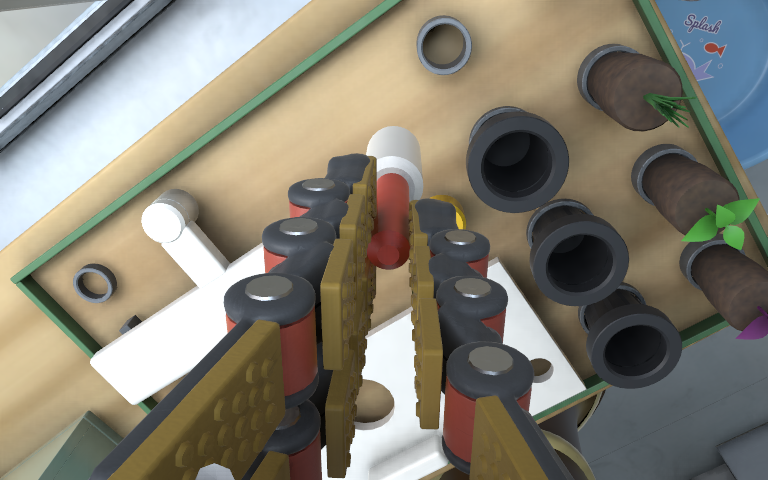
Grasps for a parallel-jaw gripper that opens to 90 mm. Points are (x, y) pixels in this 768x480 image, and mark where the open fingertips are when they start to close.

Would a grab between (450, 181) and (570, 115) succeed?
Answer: Yes

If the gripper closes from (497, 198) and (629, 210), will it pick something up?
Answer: No

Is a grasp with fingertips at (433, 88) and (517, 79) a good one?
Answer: No

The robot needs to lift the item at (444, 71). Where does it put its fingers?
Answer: [[401, 64], [485, 22]]

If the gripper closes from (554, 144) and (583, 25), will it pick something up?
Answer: No

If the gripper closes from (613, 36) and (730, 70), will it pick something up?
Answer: No

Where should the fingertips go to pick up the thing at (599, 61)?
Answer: [[607, 139], [703, 49]]

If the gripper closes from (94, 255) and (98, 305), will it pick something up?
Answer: Yes

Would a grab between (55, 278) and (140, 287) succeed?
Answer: Yes

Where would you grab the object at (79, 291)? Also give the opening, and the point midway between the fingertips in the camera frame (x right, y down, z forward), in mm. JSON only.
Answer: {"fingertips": [[57, 283], [139, 281]], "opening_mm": 56, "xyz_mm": [-189, 28, 414]}

